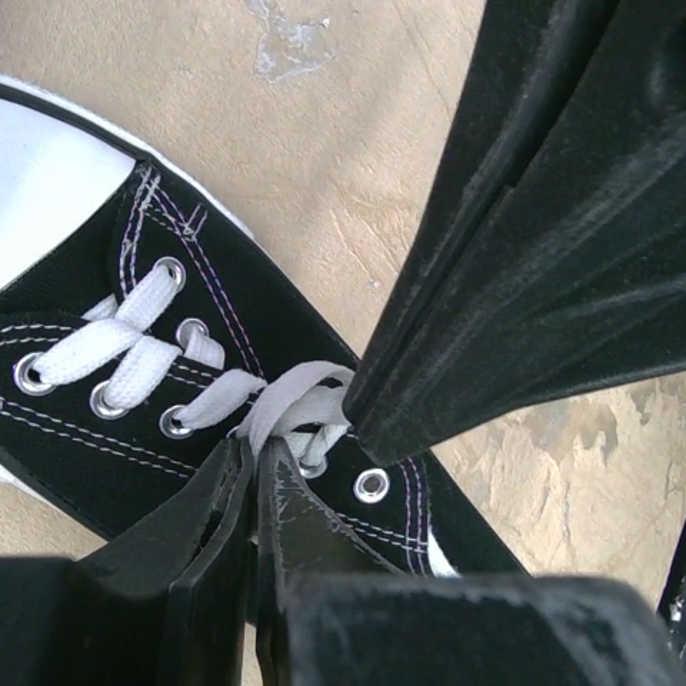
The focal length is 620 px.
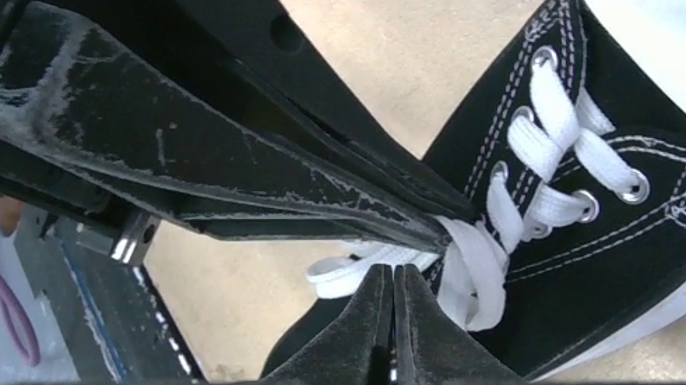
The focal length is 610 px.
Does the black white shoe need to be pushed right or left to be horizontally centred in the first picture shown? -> Right
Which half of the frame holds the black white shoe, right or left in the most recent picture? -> Right
